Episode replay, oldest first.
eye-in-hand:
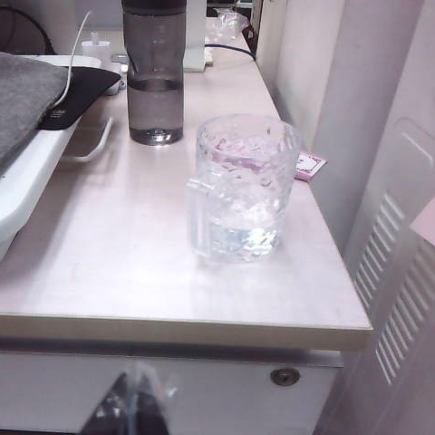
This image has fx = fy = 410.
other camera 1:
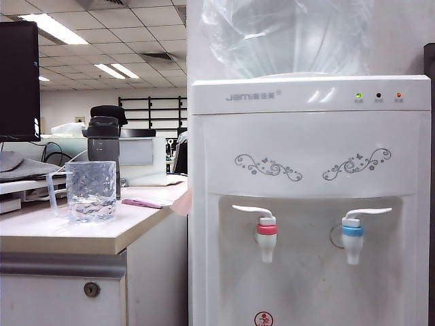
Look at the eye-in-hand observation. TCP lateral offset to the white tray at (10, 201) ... Left 108 millimeters.
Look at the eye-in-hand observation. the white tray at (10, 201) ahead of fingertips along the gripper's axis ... 201 millimeters.
